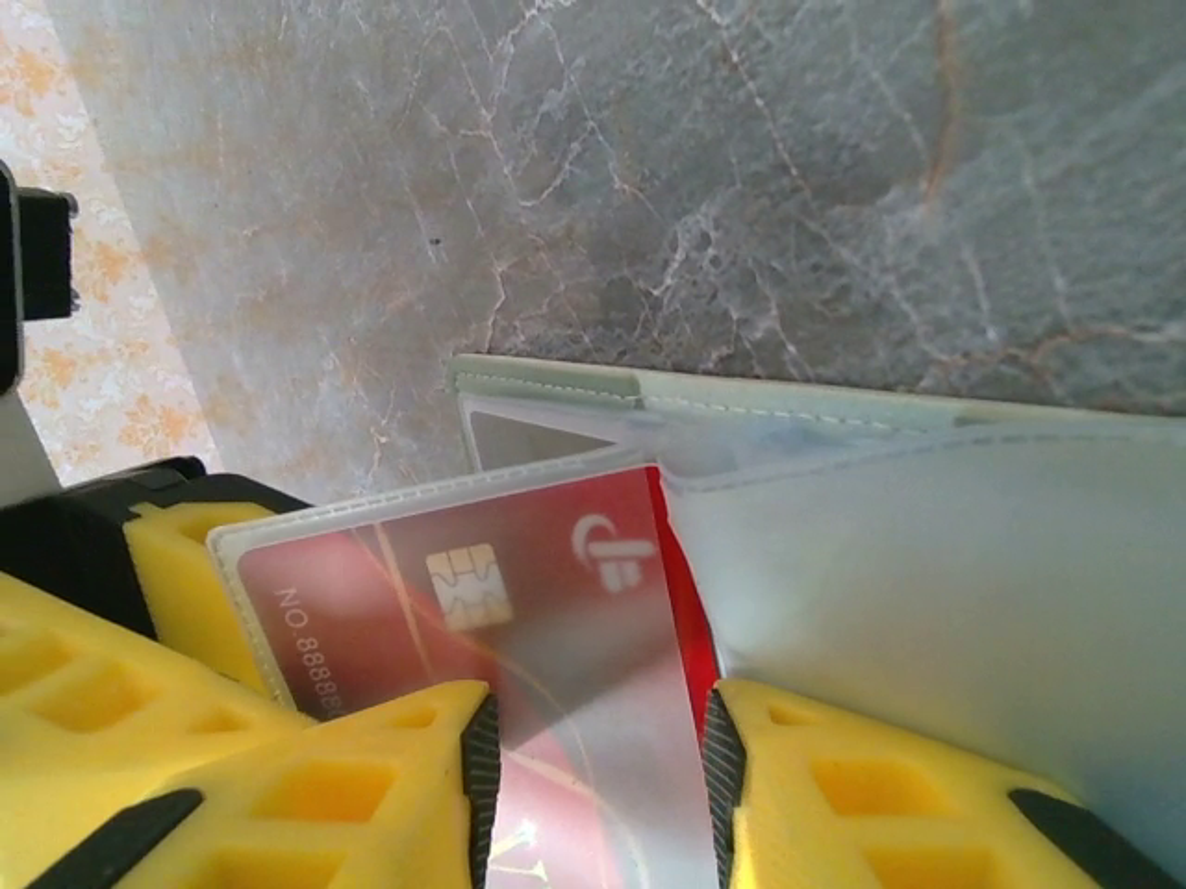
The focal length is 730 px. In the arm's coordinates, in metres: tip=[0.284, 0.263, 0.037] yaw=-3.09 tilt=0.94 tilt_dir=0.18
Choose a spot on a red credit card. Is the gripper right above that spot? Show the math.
Red credit card: pixel (529, 591)
Spot straight below the gripper: (603, 710)
Offset right in the picture ≈ -0.008 m
Offset up in the picture ≈ 0.017 m
Picture right, in the arm's axes = (cos(yaw), sin(yaw)) = (cos(-3.09), sin(-3.09)) = (-0.999, -0.052)
Picture up, in the arm's axes = (-sin(yaw), cos(yaw)) = (0.052, -0.999)
Move = offset right × picture right + offset up × picture up = -0.008 × (-0.999, -0.052) + 0.017 × (0.052, -0.999) = (0.009, -0.017) m
New position = tip + move = (0.284, 0.263) + (0.009, -0.017) = (0.293, 0.246) m
Distance to move = √(0.009² + (-0.017)²) = 0.019 m
Lined up (within 0.02 m)? 0.019 < 0.02, so yes
